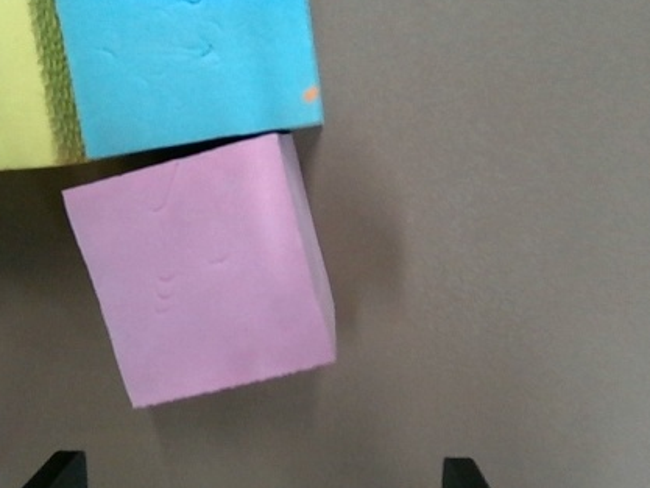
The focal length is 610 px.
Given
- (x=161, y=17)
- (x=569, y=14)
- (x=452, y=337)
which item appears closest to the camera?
(x=161, y=17)

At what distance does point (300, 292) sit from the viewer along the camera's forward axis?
0.519 feet

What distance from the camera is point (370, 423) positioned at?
0.23m

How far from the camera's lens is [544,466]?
236 millimetres

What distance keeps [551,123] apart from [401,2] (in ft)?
0.21

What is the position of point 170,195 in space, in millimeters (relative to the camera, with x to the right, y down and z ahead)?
(-39, -12, 153)

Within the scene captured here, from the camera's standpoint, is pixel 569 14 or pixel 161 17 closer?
pixel 161 17

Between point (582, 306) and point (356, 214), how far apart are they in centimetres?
9.0

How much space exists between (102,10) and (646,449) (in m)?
0.24

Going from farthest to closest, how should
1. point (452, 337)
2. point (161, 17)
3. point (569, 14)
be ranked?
point (452, 337) > point (569, 14) > point (161, 17)

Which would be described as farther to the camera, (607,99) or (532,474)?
(532,474)

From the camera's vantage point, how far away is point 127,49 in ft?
0.48

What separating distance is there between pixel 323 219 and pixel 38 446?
0.14 m

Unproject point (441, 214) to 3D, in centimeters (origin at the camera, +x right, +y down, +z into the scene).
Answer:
(4.1, -1.0, 21.6)

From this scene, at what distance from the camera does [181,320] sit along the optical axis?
159 millimetres

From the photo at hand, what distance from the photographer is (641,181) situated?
0.702 feet

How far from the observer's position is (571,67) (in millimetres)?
207

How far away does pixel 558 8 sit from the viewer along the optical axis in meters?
0.20

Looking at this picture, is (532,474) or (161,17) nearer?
(161,17)

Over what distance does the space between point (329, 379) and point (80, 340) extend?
95mm

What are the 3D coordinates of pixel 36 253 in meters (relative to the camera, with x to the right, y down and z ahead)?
(-0.106, 0.003, 0.217)

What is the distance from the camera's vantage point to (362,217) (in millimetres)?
216

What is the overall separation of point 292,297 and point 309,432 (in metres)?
0.09
